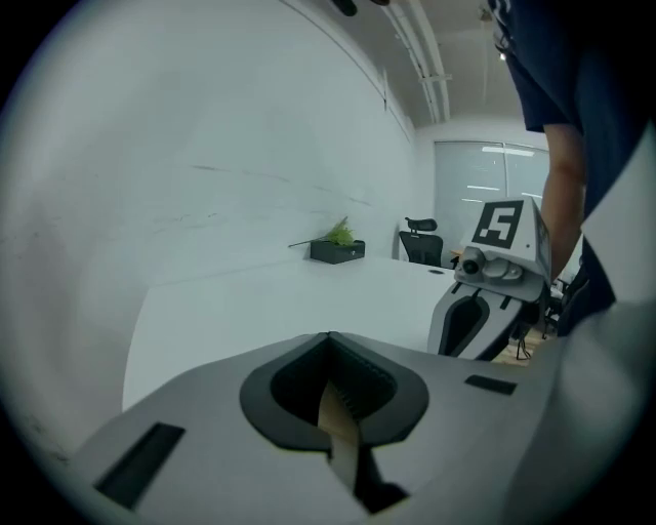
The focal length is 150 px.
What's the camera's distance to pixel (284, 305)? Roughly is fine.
31 cm.
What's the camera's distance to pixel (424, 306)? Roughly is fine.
32 cm.
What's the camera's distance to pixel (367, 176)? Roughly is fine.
94 cm.
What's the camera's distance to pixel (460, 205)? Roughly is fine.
176 cm.
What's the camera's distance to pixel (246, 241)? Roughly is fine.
46 cm.
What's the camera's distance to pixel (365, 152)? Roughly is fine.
87 cm.
